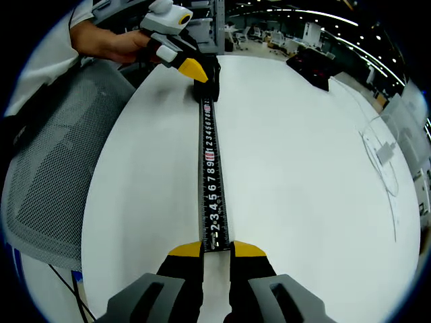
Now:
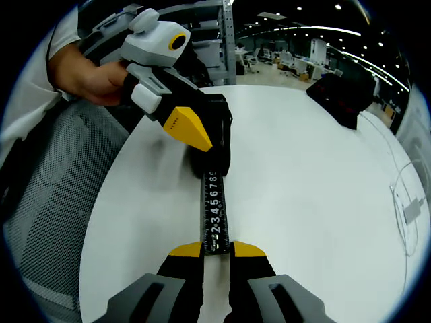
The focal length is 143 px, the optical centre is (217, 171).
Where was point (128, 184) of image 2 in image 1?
[141, 116]
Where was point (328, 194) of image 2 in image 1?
[296, 120]
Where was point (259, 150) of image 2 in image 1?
[241, 92]
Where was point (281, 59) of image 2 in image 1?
[271, 38]
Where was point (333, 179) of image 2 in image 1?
[300, 113]
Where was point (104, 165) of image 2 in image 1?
[113, 113]
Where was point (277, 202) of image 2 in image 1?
[255, 118]
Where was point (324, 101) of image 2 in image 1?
[300, 69]
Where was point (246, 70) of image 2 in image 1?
[234, 47]
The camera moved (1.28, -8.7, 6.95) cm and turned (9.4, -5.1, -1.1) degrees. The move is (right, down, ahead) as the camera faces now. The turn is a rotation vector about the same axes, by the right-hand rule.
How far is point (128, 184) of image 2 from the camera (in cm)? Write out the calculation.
Same point in image 1: (141, 116)
Lens distortion: too large to triangulate
Depth by eye ≈ 18.7 cm
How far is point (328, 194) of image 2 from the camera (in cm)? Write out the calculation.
Same point in image 1: (296, 120)
Lens distortion: too large to triangulate
Depth by eye ≈ 15.1 cm
